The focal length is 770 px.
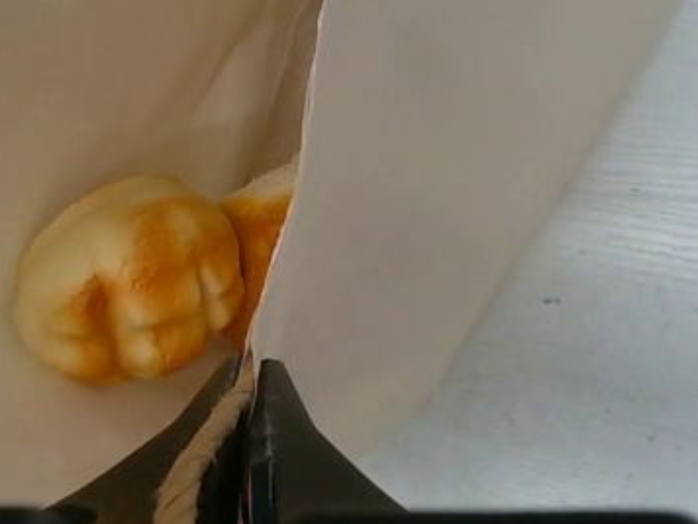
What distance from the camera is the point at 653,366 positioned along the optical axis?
1.221 ft

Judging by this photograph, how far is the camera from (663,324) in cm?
37.1

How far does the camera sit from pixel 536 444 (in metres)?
0.39

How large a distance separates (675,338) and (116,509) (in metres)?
0.34

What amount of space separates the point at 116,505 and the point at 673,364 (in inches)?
13.46

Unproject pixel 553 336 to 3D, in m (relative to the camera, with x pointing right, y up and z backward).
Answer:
(0.101, -0.037, -0.388)

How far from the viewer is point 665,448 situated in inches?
14.55

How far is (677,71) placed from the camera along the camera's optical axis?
1.217 ft

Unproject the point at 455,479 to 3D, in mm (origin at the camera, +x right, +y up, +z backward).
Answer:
(55, -114, -404)

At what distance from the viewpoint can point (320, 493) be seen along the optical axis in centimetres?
8.2

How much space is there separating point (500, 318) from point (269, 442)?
1.017 ft

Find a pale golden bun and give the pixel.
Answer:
(130,279)

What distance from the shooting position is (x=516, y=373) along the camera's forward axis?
39.4 cm

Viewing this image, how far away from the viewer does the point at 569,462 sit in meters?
0.38

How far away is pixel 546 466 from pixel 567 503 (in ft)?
0.07
